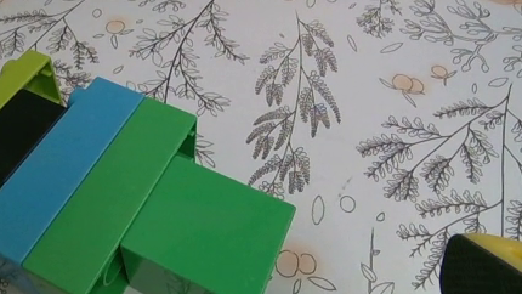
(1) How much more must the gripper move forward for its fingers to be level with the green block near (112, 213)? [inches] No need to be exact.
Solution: ~1 in
